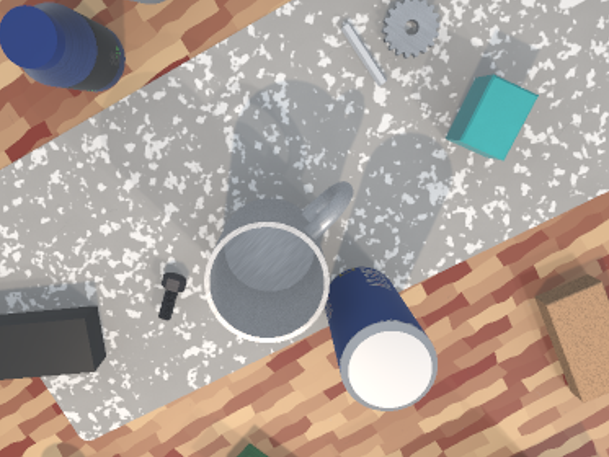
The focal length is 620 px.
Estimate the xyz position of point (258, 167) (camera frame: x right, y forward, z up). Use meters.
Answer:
(-0.033, 0.446, 0.043)

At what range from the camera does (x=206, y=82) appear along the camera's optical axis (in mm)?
435

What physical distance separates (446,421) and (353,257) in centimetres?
15.4

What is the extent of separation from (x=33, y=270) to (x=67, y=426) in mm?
132

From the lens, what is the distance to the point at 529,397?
19.10 inches

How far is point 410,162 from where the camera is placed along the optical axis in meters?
0.45

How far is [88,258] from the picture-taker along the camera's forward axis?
45.2 cm

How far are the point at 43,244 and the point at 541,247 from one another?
0.36 meters

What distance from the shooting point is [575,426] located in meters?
0.49

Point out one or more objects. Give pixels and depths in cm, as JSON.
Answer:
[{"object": "bolt", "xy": [170, 294], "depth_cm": 44.7}, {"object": "block", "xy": [492, 116], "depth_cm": 40.7}, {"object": "gear", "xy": [422, 23], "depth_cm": 42.7}, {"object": "bottle", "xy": [62, 48], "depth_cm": 32.7}, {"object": "can", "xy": [377, 341], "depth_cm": 33.1}, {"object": "mug", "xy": [273, 266], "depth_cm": 45.5}]

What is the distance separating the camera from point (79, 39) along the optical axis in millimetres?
343

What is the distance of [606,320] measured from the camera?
0.45 meters

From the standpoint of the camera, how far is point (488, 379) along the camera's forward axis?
481 mm

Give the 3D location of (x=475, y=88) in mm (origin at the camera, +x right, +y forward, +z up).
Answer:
(111, 427, 90)

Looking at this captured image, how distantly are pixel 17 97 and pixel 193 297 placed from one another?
188 millimetres
